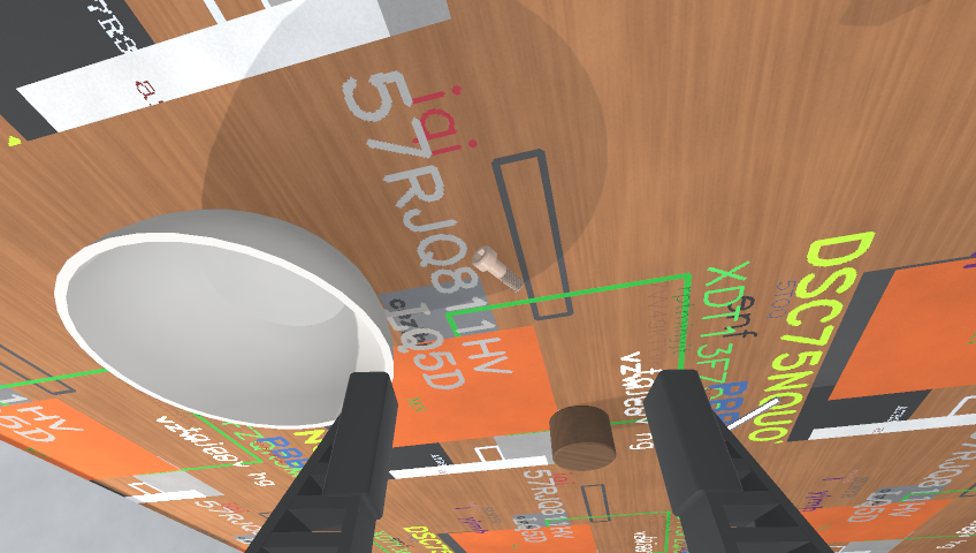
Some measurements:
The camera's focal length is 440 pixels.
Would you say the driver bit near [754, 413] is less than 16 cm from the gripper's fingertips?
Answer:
no
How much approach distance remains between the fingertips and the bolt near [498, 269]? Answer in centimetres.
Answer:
5.8
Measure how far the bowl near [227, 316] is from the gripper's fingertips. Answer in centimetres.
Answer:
14.1
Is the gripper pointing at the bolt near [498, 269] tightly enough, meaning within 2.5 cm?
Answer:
yes
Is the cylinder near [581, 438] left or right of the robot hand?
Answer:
right
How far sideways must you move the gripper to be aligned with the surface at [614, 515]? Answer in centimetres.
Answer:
right: 9.8
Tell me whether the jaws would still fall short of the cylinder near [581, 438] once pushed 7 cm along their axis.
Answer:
no
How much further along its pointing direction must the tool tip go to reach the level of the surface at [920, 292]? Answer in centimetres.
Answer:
6.1
